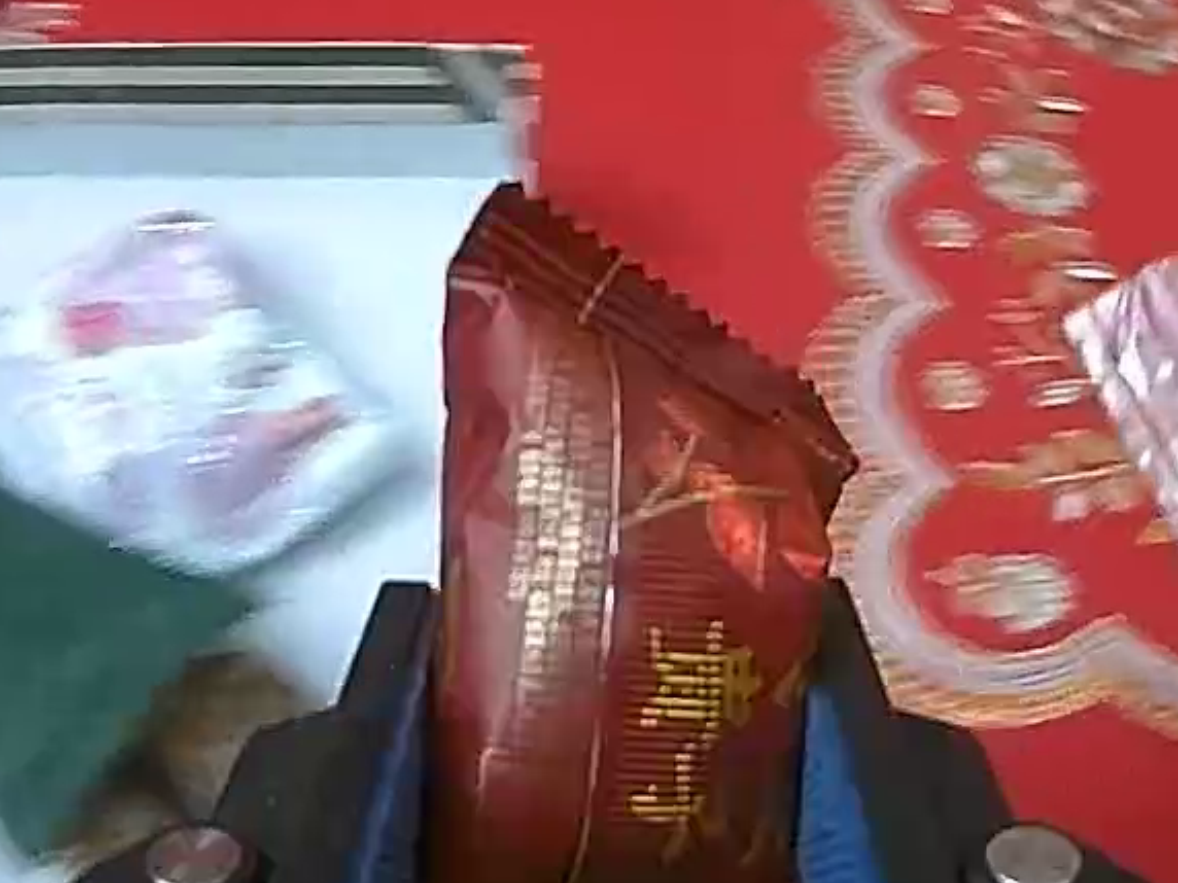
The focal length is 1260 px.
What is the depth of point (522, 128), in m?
0.241
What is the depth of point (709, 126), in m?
0.296
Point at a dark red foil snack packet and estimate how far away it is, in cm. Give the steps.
Pixel: (641, 486)
Opposite edges: (439, 621), (811, 646)
Span in pixels = √((811 − 439)² + (646 − 621)²) = 373 px
Actual span ≈ 3.2 cm
Depth = focal length × actual span / span in pixels = 1260 × 3.2 / 373 = 10.8 cm
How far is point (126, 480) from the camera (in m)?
0.206
